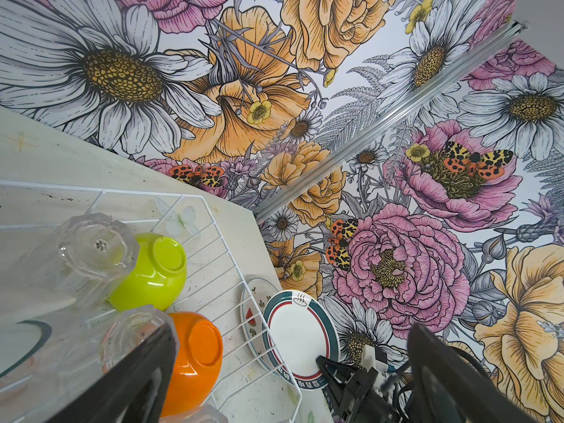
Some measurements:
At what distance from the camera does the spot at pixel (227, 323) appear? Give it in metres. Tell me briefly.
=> It's roughly 0.474 metres from the lens.
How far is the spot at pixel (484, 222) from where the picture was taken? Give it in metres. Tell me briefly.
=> That's 0.596 metres.
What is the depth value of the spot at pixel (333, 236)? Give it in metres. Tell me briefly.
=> Roughly 0.776 metres from the viewpoint.
